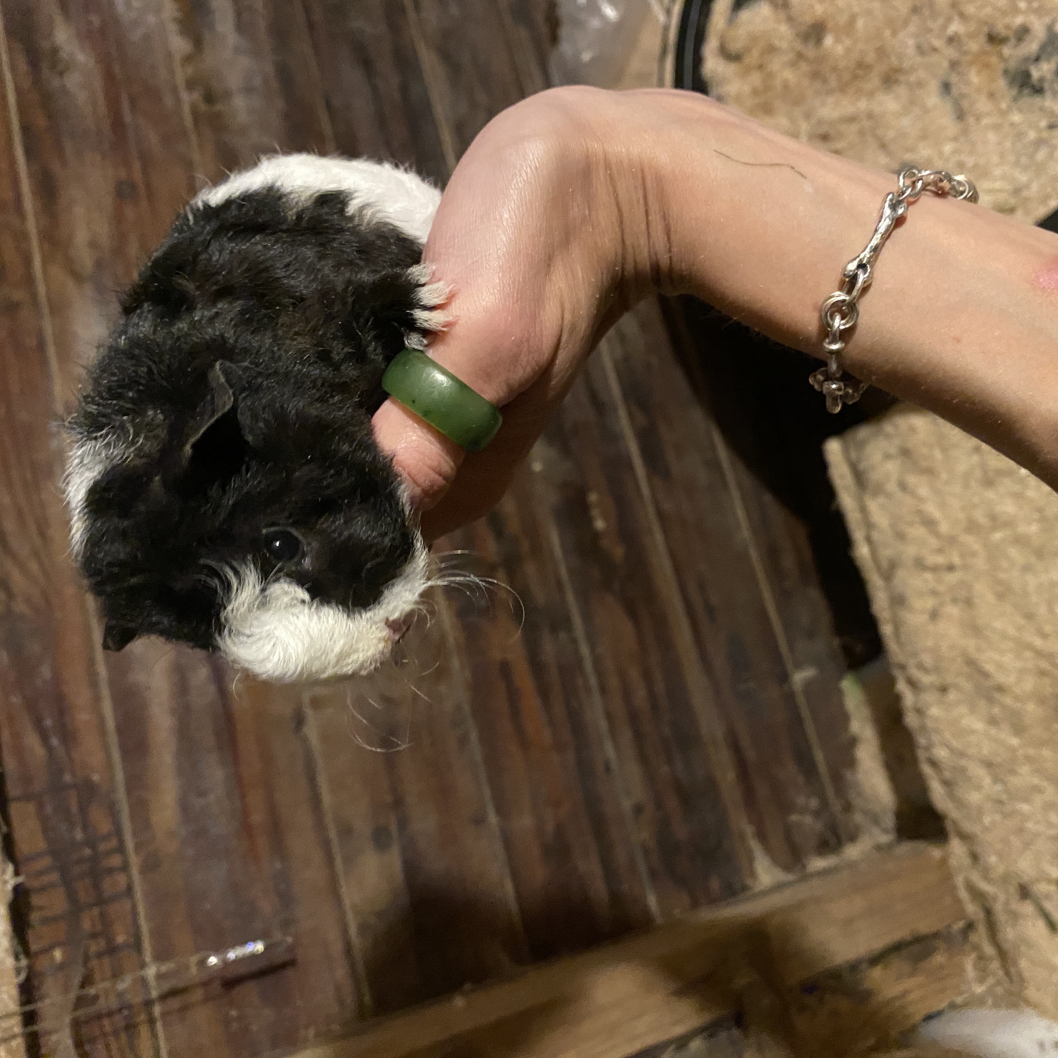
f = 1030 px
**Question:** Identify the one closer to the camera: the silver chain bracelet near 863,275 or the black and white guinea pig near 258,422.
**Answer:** It looks like the black and white guinea pig is nearer.

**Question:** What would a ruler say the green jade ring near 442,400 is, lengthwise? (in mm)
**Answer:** close to 25 millimetres

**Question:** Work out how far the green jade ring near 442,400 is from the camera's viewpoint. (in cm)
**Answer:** That's 20.4 centimetres.

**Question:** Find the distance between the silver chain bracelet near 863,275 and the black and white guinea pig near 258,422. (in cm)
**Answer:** I get 13.0 centimetres.

